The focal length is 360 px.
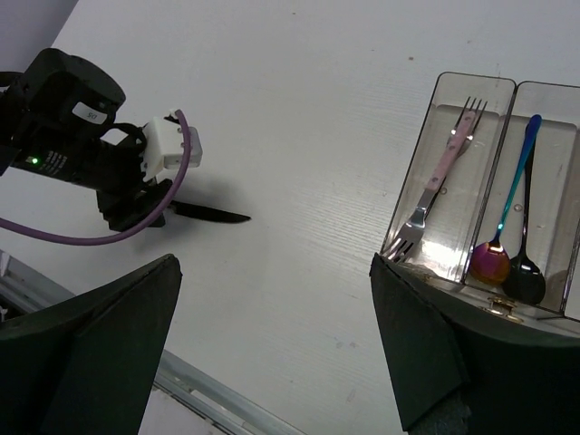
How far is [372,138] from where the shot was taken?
45.8 cm

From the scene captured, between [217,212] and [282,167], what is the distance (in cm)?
11.0

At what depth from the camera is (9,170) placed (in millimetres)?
651

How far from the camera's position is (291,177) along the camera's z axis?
476 millimetres

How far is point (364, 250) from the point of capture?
1.378 ft

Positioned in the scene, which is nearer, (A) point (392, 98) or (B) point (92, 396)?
(B) point (92, 396)

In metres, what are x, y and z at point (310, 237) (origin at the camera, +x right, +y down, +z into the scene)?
(0.025, 0.019, 0.443)

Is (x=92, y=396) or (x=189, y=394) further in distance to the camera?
(x=189, y=394)

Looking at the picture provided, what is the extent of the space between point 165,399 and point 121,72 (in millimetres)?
549

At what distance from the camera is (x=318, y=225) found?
0.45m

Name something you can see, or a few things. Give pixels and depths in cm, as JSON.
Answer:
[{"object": "containers", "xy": [477, 80], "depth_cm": 39.4}, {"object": "black spoon", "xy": [526, 276], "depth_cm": 34.7}, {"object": "pink-handled fork", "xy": [441, 171], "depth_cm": 38.2}, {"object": "red-bowled spoon", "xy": [490, 263], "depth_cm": 35.0}]

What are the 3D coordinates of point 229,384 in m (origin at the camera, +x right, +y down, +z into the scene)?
(-0.072, 0.193, 0.421)

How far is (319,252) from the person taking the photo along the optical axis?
43.5 centimetres

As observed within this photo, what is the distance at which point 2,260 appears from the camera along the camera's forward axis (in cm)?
59.2

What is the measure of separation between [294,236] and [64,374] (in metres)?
0.38

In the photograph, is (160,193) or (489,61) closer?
(160,193)

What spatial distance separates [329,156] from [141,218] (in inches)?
9.76

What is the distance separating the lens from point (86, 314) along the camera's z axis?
0.273 ft
